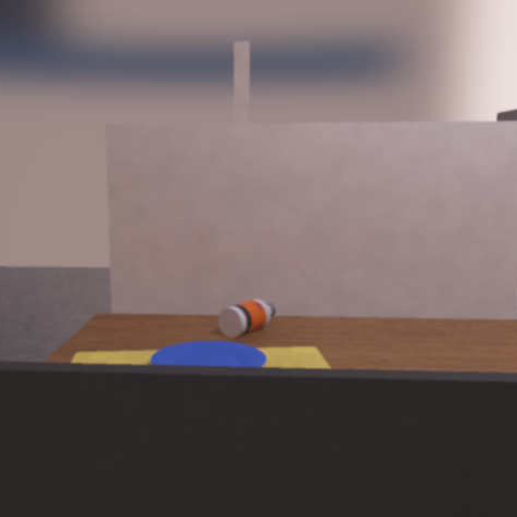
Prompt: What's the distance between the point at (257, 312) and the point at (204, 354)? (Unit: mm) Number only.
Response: 180

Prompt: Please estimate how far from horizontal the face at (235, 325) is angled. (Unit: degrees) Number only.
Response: 90

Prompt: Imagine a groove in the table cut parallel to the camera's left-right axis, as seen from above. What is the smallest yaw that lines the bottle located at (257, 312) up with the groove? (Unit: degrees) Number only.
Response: 54

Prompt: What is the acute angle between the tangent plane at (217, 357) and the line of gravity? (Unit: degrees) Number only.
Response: 88

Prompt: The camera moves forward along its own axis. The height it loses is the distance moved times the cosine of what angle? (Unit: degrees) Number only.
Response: 81

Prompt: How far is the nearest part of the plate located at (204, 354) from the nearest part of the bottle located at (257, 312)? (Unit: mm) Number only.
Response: 65

